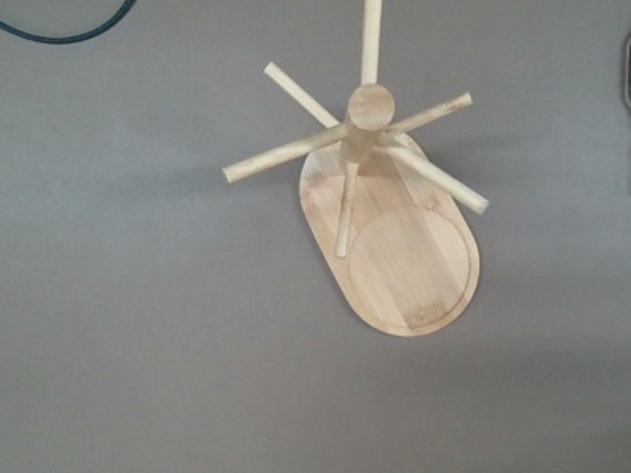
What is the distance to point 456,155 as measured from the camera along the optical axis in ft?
2.016

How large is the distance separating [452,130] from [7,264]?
18.14 inches

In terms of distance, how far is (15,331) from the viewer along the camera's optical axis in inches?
24.45

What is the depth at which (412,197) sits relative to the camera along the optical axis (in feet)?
1.985

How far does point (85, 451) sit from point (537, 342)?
0.476m

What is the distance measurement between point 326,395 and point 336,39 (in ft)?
1.152

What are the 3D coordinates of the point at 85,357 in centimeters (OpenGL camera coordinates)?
(-23.2, -12.2, -62.1)

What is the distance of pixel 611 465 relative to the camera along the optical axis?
2.027ft

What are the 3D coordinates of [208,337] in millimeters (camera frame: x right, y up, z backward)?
(-107, -103, -619)

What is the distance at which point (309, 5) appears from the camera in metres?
0.614

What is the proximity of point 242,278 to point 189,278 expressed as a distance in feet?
0.172

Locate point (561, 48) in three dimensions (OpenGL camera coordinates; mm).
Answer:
(240, 182, -612)

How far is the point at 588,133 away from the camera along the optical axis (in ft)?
2.010

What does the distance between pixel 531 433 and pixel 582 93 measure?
1.132ft

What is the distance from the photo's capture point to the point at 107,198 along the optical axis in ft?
2.029

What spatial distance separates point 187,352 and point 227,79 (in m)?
0.272

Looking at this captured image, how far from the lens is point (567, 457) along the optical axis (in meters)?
0.618

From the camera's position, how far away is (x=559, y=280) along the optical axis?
0.615 m
